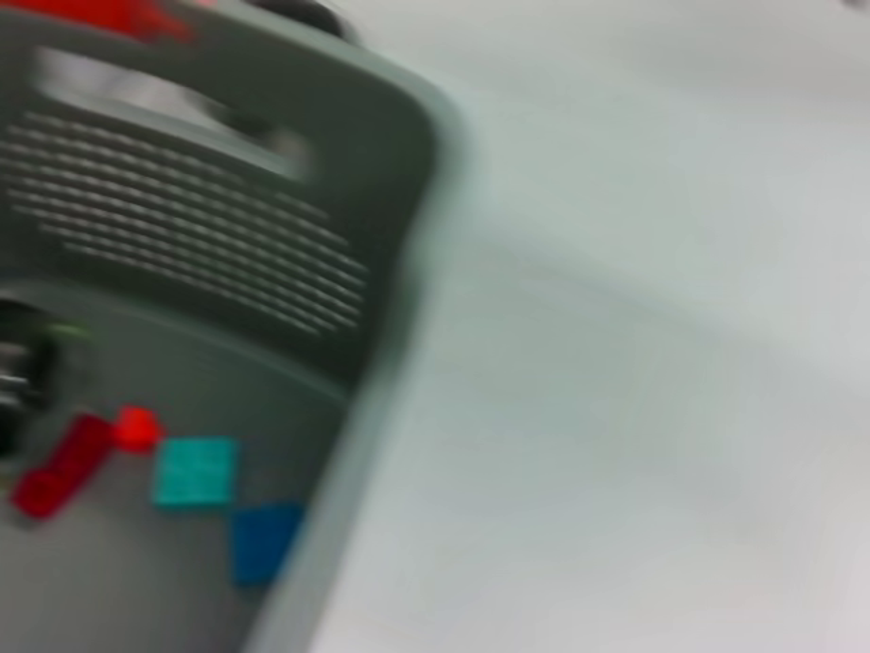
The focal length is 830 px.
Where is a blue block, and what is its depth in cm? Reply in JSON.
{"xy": [261, 540], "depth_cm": 36.0}
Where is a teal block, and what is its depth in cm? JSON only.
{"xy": [195, 471], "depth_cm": 37.1}
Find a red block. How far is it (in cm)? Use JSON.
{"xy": [61, 467], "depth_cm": 36.6}
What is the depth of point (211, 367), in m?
0.41
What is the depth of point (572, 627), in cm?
36.2
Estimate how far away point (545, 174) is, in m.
0.52
